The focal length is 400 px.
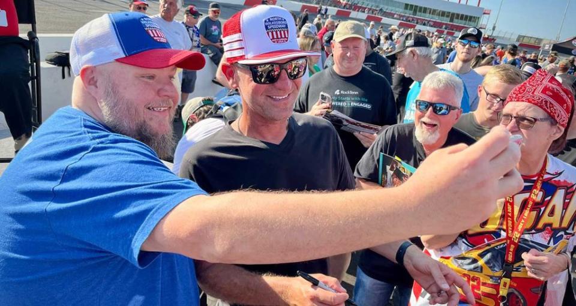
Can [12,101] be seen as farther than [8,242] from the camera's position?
Yes

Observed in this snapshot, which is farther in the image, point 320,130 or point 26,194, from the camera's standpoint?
point 320,130

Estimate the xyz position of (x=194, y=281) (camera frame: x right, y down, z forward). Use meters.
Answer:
(-0.33, 0.45, 1.40)

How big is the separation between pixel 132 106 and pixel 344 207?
899 millimetres

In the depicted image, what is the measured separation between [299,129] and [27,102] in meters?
3.01

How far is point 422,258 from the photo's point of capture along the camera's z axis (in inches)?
68.5

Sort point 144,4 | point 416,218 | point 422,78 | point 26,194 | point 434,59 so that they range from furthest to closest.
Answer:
point 434,59
point 144,4
point 422,78
point 26,194
point 416,218

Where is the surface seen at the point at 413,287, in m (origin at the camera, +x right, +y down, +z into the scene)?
(0.69, 0.74, 2.21)

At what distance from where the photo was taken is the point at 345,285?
12.0 feet

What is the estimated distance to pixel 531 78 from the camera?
203 cm

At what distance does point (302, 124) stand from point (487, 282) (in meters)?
1.19

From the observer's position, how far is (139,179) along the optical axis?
35.3 inches

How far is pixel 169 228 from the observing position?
830mm

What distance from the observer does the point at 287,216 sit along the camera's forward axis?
0.78 meters

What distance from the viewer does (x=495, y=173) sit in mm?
657

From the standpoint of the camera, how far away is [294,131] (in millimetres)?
1990

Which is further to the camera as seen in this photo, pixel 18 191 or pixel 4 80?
pixel 4 80

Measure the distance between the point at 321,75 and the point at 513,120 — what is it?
2128 millimetres

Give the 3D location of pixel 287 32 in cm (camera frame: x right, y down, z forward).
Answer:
(0, -59, 196)

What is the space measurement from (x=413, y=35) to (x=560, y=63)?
6690 millimetres

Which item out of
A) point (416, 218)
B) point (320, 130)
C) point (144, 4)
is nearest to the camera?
point (416, 218)

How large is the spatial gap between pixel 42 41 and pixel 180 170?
18.5ft

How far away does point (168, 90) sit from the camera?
147cm
